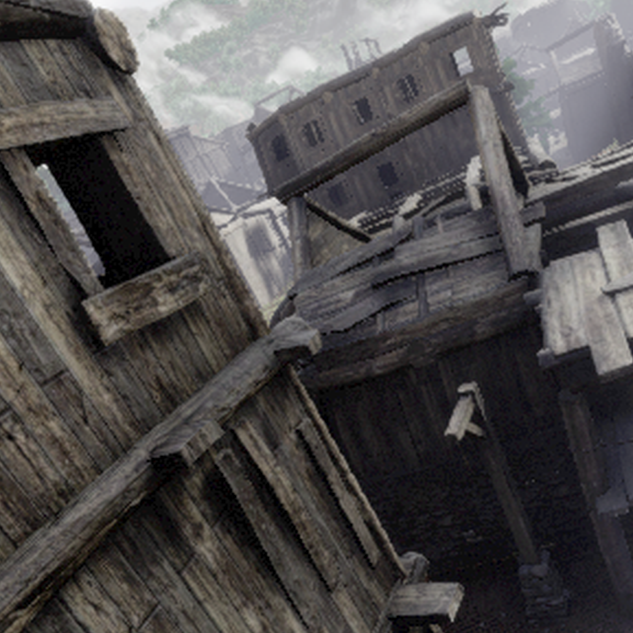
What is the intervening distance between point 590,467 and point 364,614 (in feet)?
19.4

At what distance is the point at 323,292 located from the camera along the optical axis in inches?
587

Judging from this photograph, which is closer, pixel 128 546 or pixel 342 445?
pixel 128 546

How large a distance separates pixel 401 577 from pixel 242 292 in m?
3.23

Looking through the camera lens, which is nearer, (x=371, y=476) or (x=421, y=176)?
(x=371, y=476)

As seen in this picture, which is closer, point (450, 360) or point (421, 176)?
point (450, 360)

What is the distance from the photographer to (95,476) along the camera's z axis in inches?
163

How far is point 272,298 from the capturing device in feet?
167

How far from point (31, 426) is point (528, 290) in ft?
32.3

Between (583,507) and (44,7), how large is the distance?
473 inches

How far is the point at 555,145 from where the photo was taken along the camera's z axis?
212ft

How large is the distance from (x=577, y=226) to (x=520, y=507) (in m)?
5.86

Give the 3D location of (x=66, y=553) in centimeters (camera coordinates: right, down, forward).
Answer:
(-130, 126, 365)

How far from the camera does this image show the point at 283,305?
2546cm

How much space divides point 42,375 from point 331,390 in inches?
395

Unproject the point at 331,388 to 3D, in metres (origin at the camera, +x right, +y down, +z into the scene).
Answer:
(0.34, 1.49, 13.82)

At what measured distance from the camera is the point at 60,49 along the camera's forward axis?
5.29 metres

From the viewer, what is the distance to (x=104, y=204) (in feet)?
17.6

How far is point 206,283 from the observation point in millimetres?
5563

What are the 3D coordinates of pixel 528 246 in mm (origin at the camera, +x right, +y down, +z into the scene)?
(4186, -1283, 13807)

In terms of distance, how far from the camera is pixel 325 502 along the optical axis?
19.9 feet

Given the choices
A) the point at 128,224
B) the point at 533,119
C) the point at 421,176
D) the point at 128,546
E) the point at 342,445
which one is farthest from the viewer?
the point at 533,119

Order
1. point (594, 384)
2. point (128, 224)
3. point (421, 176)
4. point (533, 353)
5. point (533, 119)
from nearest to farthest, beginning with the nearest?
point (128, 224) → point (594, 384) → point (533, 353) → point (421, 176) → point (533, 119)
